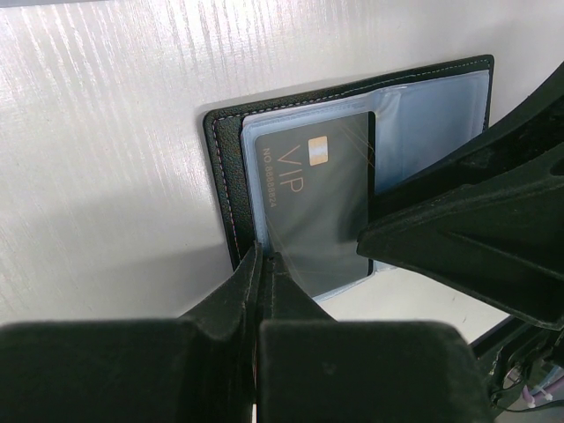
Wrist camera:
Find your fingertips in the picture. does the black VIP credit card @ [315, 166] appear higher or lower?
The black VIP credit card @ [315, 166] is higher in the picture.
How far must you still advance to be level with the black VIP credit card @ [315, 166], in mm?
Estimated 28 millimetres.
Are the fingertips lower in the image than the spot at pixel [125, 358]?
No.
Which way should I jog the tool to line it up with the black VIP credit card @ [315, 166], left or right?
Right, no doubt.
